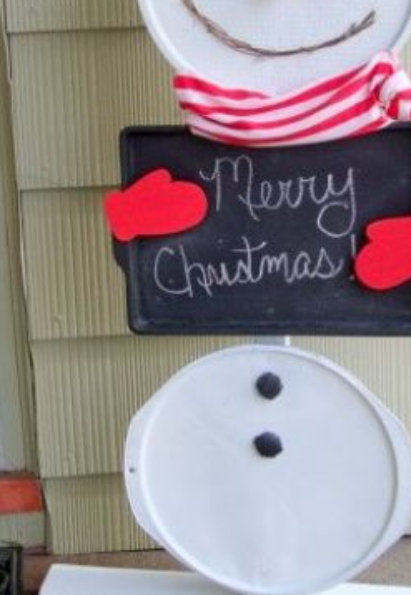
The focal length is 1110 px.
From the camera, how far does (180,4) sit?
1.60 metres

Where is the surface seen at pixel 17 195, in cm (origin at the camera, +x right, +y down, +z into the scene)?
(-34, -18, 199)

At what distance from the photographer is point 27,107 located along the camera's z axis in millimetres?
1919

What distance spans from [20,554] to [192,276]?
716 mm

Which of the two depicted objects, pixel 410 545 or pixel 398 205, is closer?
pixel 398 205

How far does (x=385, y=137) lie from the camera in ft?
5.35

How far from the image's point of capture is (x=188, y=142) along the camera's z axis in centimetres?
166

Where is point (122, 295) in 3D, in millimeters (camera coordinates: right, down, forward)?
(-149, -5, 2013)

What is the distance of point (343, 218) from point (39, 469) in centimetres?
81

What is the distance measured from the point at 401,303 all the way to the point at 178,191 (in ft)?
1.23

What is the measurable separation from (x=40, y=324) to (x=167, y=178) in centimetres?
49

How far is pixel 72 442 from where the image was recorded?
2.08 m

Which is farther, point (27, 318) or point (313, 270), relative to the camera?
point (27, 318)

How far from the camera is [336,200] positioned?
1656mm

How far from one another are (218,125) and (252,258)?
212 mm

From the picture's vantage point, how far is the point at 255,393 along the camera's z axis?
1.76m

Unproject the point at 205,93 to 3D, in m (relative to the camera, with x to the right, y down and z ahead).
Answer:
(0.00, -0.30, 1.61)

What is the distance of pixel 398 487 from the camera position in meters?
1.75

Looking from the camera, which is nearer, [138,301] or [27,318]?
[138,301]

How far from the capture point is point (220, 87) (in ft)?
5.28

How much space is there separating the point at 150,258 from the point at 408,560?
2.69 feet
